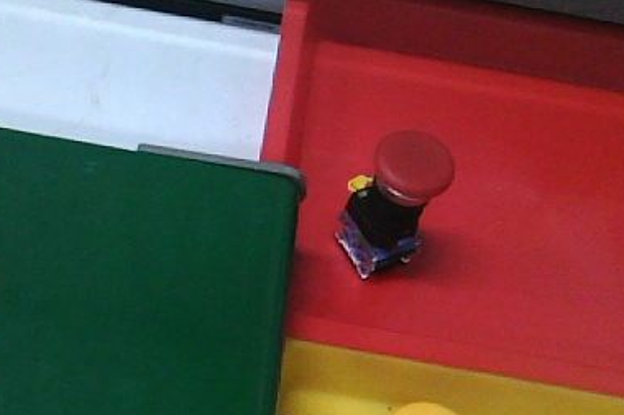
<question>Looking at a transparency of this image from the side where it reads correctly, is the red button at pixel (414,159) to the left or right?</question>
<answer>right</answer>
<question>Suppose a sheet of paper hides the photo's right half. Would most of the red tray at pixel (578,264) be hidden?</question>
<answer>yes</answer>
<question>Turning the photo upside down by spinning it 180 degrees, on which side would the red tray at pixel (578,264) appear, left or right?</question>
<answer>left</answer>
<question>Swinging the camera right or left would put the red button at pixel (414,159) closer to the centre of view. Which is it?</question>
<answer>right</answer>
